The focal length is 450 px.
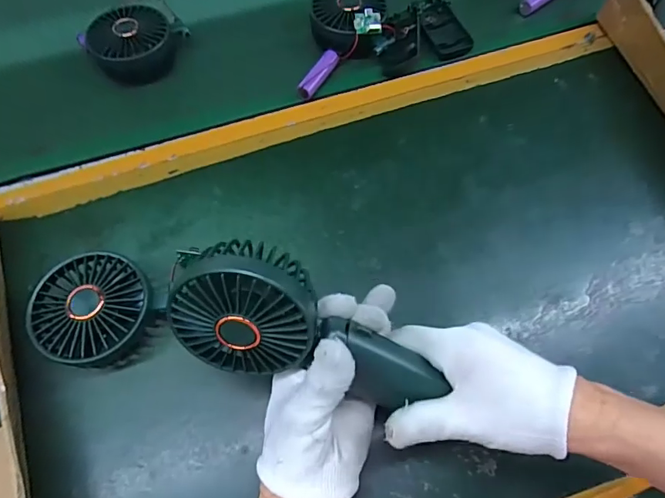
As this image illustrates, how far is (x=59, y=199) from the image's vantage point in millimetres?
423

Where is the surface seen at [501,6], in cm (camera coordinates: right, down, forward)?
(21.3, -30.5, 56.5)

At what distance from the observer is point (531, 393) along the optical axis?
0.843ft

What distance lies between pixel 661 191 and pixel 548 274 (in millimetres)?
153

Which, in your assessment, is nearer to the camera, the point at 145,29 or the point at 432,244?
the point at 432,244

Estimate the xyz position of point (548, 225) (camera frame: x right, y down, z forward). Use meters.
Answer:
(0.206, -0.023, 0.427)

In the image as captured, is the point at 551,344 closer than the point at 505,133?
Yes

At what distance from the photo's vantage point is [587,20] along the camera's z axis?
1.776 ft

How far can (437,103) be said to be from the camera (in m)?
0.485

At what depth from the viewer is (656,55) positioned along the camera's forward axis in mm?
467

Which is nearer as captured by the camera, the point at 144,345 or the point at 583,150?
the point at 144,345

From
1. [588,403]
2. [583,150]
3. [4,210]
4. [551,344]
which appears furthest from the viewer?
[583,150]

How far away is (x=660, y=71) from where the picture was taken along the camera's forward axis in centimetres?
46.9

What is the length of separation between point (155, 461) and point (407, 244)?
0.271 m

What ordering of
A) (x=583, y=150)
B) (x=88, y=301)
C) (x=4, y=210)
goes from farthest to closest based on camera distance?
1. (x=583, y=150)
2. (x=4, y=210)
3. (x=88, y=301)

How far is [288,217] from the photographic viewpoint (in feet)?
1.379

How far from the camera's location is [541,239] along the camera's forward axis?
1.379ft

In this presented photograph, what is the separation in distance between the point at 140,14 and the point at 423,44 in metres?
0.316

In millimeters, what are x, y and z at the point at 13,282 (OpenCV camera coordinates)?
(-275, 29, 387)

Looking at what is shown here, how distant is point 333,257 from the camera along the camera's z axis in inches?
16.01

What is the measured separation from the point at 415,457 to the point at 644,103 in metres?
0.444

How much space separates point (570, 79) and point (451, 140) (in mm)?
167

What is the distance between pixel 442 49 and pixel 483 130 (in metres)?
0.118
